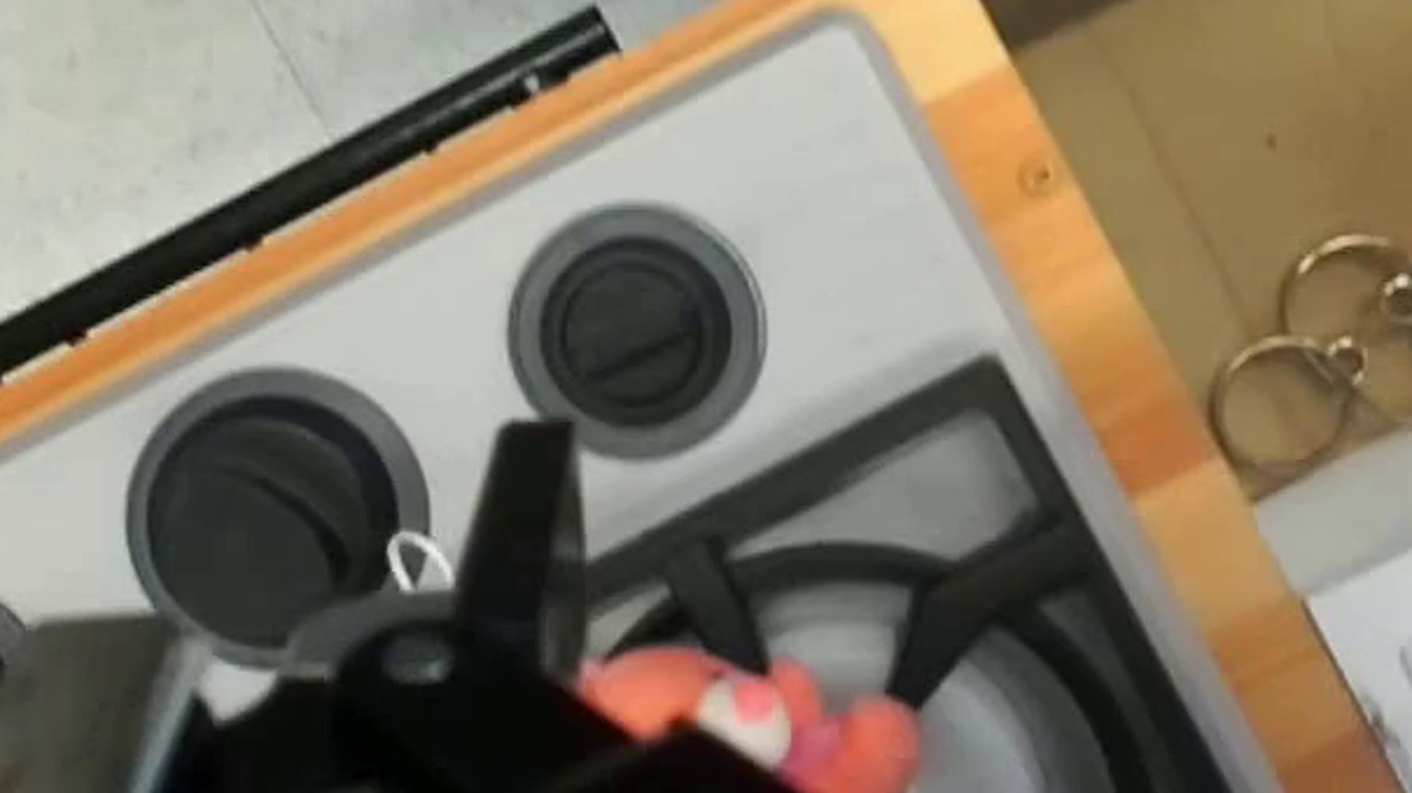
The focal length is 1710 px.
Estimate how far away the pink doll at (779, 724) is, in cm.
29.7
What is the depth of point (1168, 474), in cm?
33.9
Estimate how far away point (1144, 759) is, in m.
0.321
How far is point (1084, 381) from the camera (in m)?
0.339
